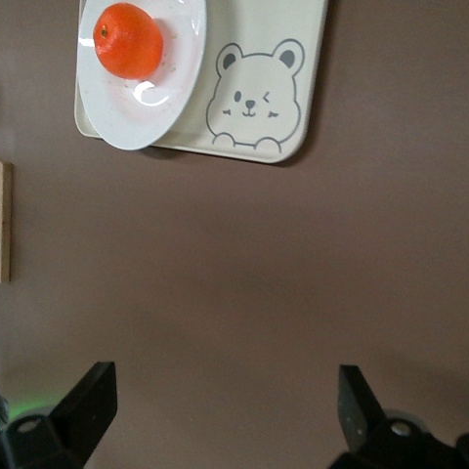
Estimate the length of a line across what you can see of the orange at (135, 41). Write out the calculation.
Real span ~ 7.2 cm
Edge pixels: (94, 41), (162, 41)
Apparent span = 162 - 94 = 68 px
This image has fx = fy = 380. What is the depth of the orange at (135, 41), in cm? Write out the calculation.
Depth = focal length * real span / apparent span = 380 * 7.2 / 68 = 40.2 cm
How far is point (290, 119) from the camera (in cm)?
34.6
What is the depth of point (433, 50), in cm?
27.6
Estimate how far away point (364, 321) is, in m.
0.32
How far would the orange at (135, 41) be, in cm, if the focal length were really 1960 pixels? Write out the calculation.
Depth = focal length * real span / apparent span = 1960 * 7.2 / 68 = 207.5 cm
